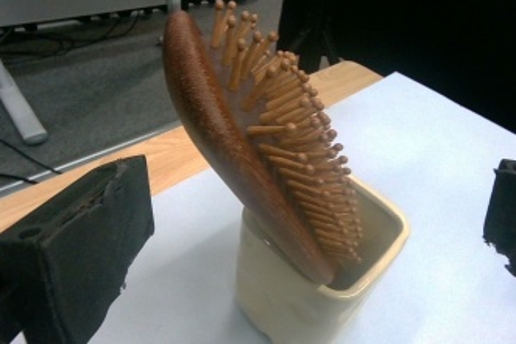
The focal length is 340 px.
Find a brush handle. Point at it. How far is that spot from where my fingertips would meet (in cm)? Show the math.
Where the fingertips would meet: pixel (315, 179), depth ≈ 11.4 cm
Brush handle: pixel (225, 148), depth ≈ 8.8 cm
Forward = object depth − fingertip depth = 8.8 − 11.4 = -2.6 cm
Right of the fingertips ≈ -2.6 cm
Down from the fingertips ≈ -1.0 cm
Total distance = √(forward² + right² + down²) = √((-2.6)² + (-2.6)² + (-1.0)²) = 3.8 cm
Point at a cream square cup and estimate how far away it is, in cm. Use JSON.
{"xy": [300, 310], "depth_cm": 18.6}
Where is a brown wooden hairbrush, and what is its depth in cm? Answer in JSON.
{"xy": [248, 106], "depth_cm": 9.9}
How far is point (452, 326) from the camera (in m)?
0.28
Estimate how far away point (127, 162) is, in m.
0.08
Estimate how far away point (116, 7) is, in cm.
145.0
